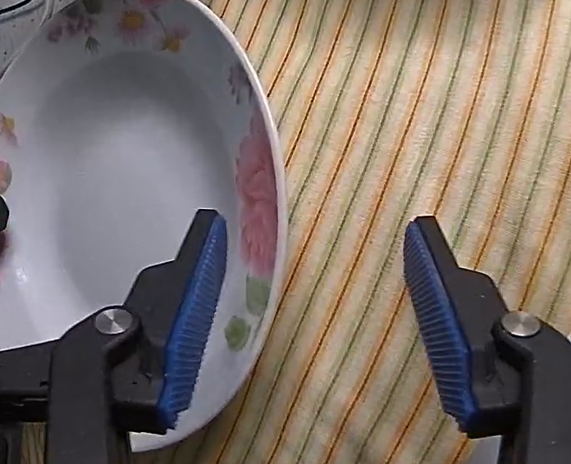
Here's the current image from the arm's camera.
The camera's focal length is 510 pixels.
<question>What's the depth to the striped cloth seen at x=510, y=39?</question>
<answer>around 138 mm</answer>
<question>What distance is there between the striped cloth seen at x=510, y=39 and the surface at x=47, y=373?</question>
<answer>around 151 mm</answer>
<question>which of the surface at x=175, y=297 and the surface at x=376, y=112 does the camera see from farther away</question>
<answer>the surface at x=376, y=112</answer>
<question>What's the distance to the surface at x=380, y=381 from the camera position?</question>
<answer>around 153 mm</answer>
<question>Hey, which is nearer the camera, the surface at x=481, y=33 or the surface at x=47, y=373?</question>
<answer>the surface at x=47, y=373</answer>
